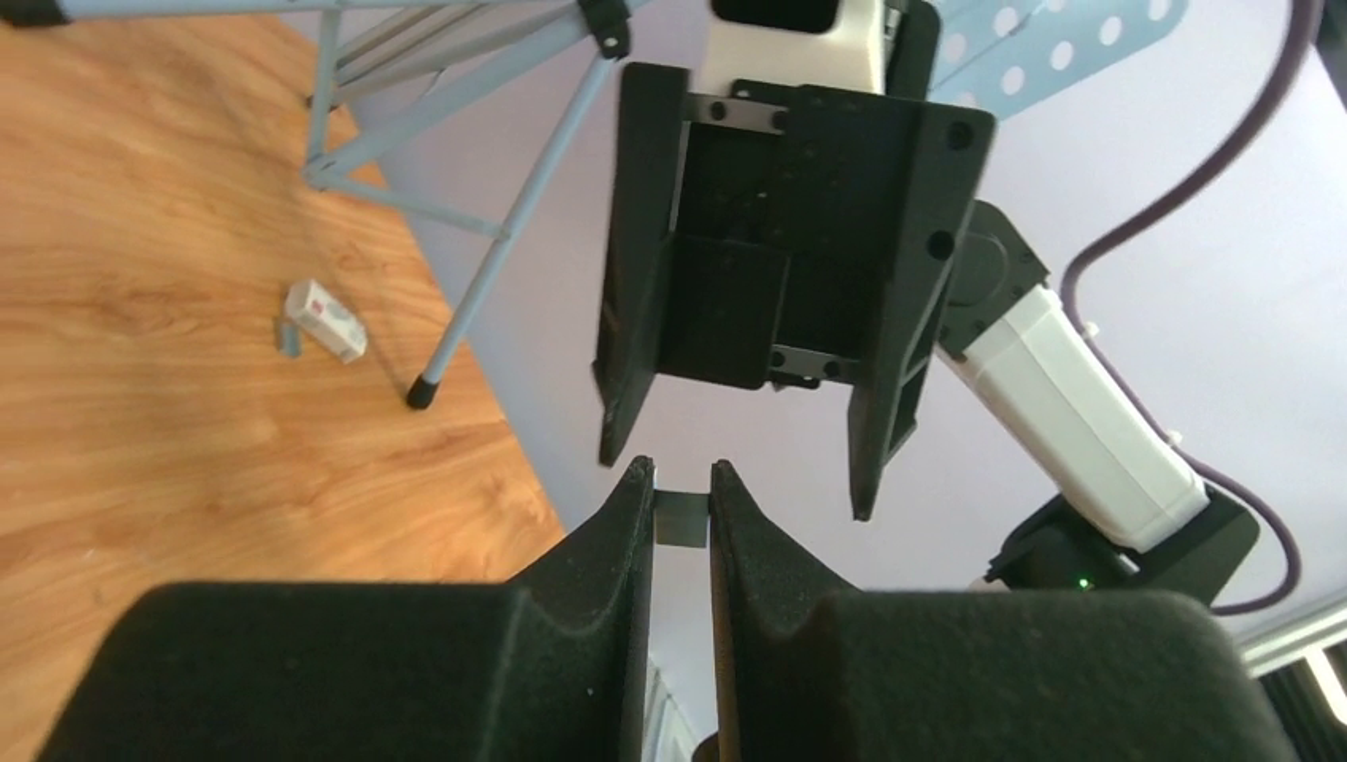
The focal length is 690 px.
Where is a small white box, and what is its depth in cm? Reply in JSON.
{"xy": [315, 310], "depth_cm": 44.8}
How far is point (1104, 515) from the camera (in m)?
0.372
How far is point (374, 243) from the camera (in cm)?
62.5
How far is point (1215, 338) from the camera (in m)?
0.702
